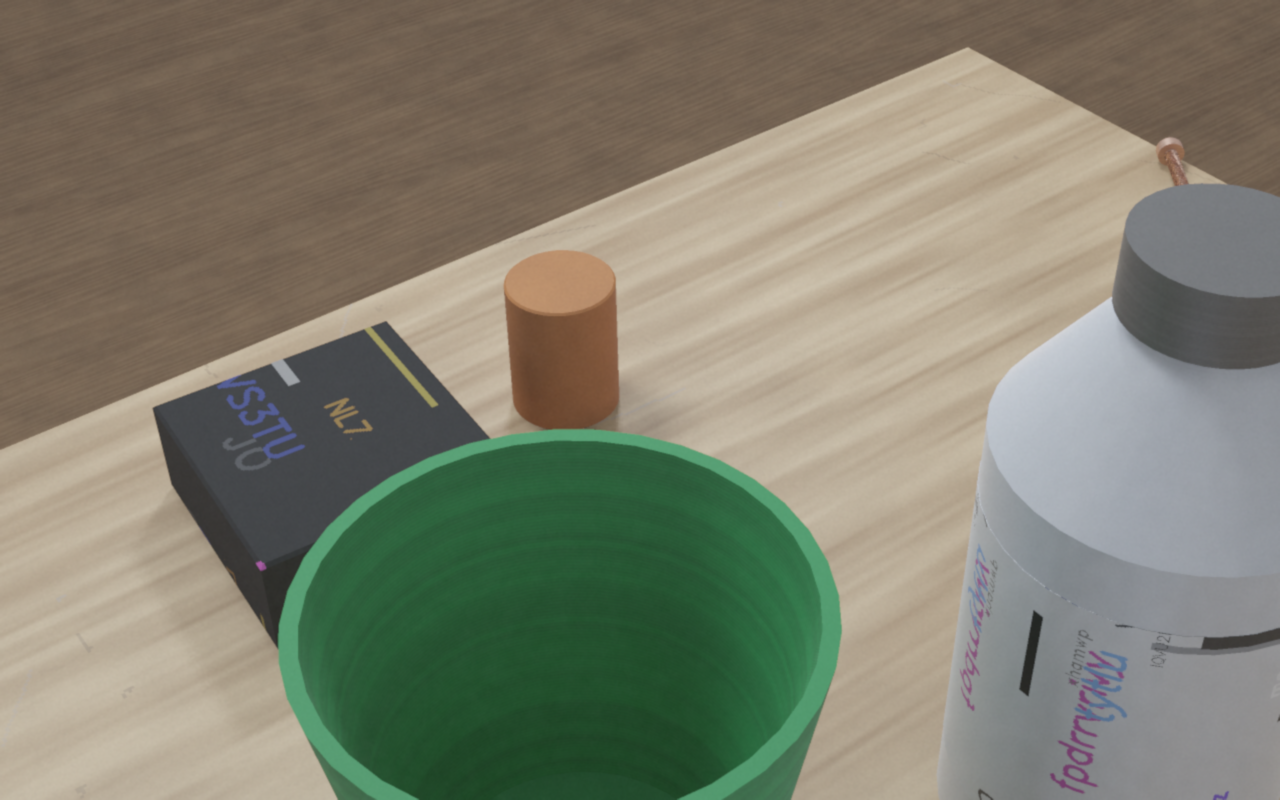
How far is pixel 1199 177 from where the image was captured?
0.513m

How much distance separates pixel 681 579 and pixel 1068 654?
0.070m

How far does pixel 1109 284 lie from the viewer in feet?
1.549

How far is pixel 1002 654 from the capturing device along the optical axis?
0.970 feet

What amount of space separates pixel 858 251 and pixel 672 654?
0.634 feet

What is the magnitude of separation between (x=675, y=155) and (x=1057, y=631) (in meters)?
2.025

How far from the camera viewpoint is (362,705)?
0.298 metres

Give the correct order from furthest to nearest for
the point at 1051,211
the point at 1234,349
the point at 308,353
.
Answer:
1. the point at 1051,211
2. the point at 308,353
3. the point at 1234,349

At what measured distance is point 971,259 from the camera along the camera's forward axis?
1.582ft

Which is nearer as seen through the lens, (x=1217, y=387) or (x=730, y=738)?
(x=1217, y=387)

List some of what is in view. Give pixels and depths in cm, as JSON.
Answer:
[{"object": "box", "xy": [302, 450], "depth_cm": 38.6}]

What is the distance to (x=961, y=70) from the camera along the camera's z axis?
0.564 metres

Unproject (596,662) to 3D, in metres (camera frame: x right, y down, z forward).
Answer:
(-0.008, 0.049, 0.330)

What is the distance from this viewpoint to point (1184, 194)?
269 millimetres

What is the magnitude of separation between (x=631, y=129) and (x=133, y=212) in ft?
2.123

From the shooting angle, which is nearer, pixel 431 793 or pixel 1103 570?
pixel 1103 570

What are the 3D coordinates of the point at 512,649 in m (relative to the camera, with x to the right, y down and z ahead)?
(-0.024, 0.046, 0.326)

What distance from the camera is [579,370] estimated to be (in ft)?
1.369
